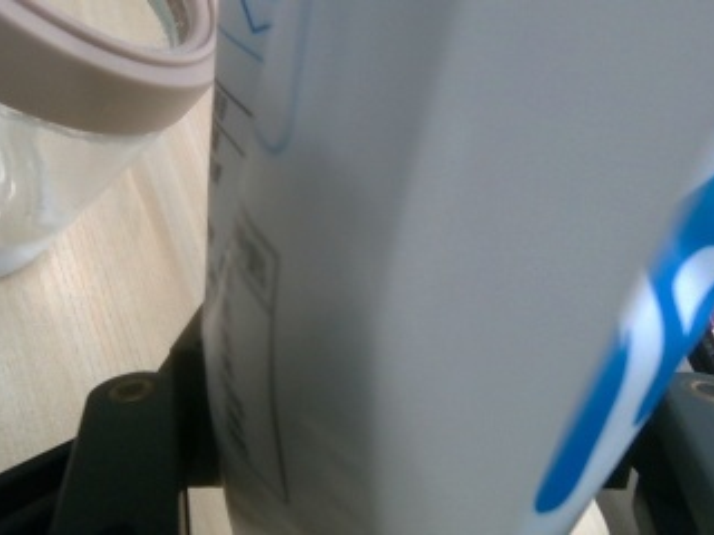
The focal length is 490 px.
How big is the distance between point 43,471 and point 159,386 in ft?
0.063

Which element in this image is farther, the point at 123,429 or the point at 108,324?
the point at 108,324

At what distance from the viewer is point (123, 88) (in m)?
0.081

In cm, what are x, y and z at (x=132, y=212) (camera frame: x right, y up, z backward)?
(-8.8, 2.2, -18.8)

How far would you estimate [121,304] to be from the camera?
0.549 ft

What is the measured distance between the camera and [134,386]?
7.4 cm

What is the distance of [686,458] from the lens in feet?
0.203

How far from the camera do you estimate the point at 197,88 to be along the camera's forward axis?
96 millimetres

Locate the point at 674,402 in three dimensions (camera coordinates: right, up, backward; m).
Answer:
(0.046, -0.019, -0.071)

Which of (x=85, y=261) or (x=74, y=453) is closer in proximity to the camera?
(x=74, y=453)

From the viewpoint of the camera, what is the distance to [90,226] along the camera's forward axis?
17.0 centimetres

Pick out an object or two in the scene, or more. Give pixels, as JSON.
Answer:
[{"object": "carton", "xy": [496, 255]}]

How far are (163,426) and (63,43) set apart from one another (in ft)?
0.196

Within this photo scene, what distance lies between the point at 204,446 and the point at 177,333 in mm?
115

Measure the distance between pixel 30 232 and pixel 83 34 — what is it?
0.247 feet

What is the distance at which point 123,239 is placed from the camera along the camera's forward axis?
0.588ft

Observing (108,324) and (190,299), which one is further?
(190,299)

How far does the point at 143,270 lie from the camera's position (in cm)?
18.0
